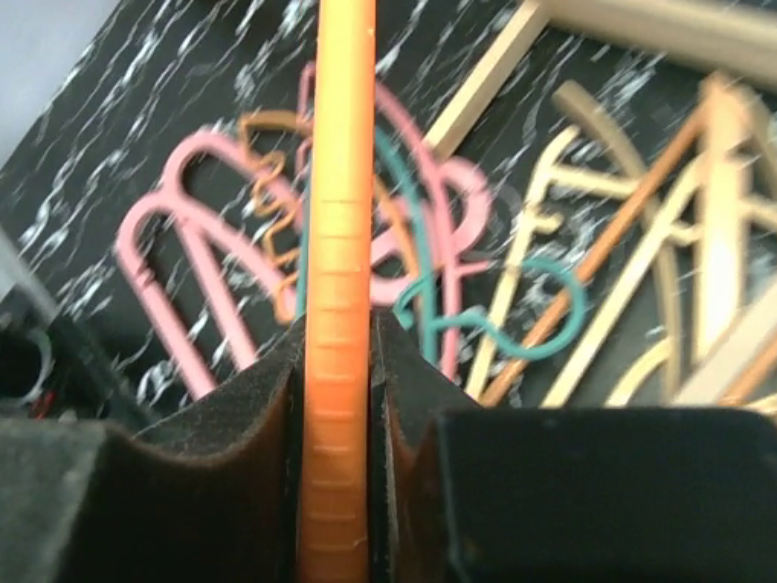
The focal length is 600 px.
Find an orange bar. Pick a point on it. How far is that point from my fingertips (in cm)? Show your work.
Where the fingertips would meet: pixel (344, 320), depth ≈ 14.9 cm
Orange bar: pixel (333, 545), depth ≈ 9.3 cm
Forward = object depth − fingertip depth = 9.3 − 14.9 = -5.6 cm
Right of the fingertips ≈ 0.1 cm
Down from the fingertips ≈ 2.9 cm
Straight-line distance = √(forward² + right² + down²) = √((-5.6)² + 0.1² + 2.9²) = 6.3 cm
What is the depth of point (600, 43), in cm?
41.8
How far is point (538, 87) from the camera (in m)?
0.43
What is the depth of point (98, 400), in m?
0.51
